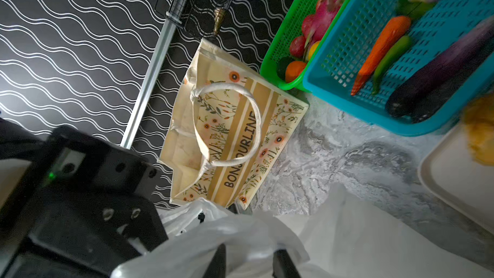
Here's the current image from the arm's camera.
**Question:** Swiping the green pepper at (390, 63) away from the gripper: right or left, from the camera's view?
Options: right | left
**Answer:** right

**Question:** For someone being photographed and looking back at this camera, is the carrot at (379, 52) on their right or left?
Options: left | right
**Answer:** left

